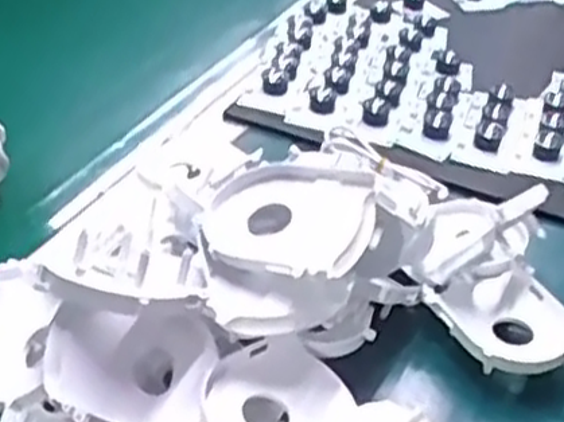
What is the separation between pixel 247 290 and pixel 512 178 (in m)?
0.287

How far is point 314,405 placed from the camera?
1.431 ft

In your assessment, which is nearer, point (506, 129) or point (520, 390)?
point (520, 390)

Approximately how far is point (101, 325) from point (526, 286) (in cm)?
25.7

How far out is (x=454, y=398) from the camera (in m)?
0.486

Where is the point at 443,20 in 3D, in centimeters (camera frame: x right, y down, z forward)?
(14.9, -17.6, 83.2)

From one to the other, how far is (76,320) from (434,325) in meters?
0.208

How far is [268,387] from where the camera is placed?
0.436m

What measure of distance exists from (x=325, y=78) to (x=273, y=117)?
0.061 metres

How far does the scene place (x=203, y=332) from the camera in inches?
17.11

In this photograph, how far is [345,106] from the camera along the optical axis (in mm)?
706

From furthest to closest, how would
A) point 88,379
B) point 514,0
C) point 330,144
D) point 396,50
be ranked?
1. point 514,0
2. point 396,50
3. point 330,144
4. point 88,379

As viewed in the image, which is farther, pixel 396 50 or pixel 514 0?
pixel 514 0

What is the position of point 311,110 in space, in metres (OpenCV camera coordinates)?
(0.023, -0.077, 0.693)

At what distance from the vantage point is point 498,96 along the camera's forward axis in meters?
0.707

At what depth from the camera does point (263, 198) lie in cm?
46.0

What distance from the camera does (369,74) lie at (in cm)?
75.4

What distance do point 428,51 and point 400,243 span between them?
1.235ft

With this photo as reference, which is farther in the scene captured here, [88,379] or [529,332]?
[529,332]

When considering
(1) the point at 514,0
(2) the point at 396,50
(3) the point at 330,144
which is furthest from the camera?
(1) the point at 514,0

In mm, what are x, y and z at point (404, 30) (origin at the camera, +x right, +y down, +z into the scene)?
(110, -162, 809)

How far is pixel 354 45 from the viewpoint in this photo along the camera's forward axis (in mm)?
772
